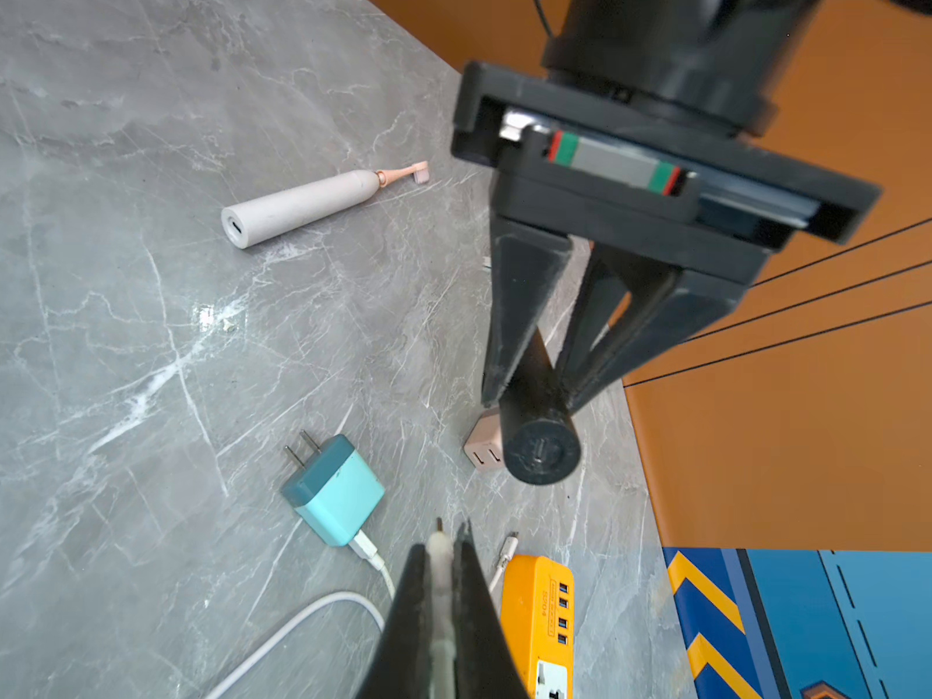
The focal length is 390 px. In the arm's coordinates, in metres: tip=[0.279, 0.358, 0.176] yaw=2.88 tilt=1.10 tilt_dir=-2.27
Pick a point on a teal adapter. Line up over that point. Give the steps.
Teal adapter: at (335, 491)
Going straight down, the gripper lands at: (244, 558)
Offset right in the image ≈ 0.034 m
Offset up in the image ≈ 0.032 m
Image right, in the arm's axes = (cos(yaw), sin(yaw)) = (cos(2.88), sin(2.88)) = (-0.966, 0.259)
Image up, in the arm's axes = (-sin(yaw), cos(yaw)) = (-0.259, -0.966)
Move = offset right · image right + offset up · image up = 0.034 · (-0.966, 0.259) + 0.032 · (-0.259, -0.966) = (-0.041, -0.022) m
Target = tip + move = (0.279, 0.358) + (-0.041, -0.022) = (0.238, 0.336) m
Distance to move = √((-0.041)² + (-0.022)²) = 0.047 m
Lined up to begin with (within 0.02 m)? 0.047 ≥ 0.02, so no
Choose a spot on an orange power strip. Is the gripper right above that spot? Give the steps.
Orange power strip: at (537, 598)
Going straight down, the gripper lands at: (244, 558)
Offset right in the image ≈ 0.202 m
Offset up in the image ≈ -0.024 m
Image right, in the arm's axes = (cos(yaw), sin(yaw)) = (cos(2.88), sin(2.88)) = (-0.966, 0.259)
Image up, in the arm's axes = (-sin(yaw), cos(yaw)) = (-0.259, -0.966)
Move = offset right · image right + offset up · image up = 0.202 · (-0.966, 0.259) + (-0.024) · (-0.259, -0.966) = (-0.189, 0.076) m
Target = tip + move = (0.279, 0.358) + (-0.189, 0.076) = (0.090, 0.434) m
Distance to move = √((-0.189)² + 0.076²) = 0.204 m
Lined up (within 0.02 m)? 0.204 ≥ 0.02, so no
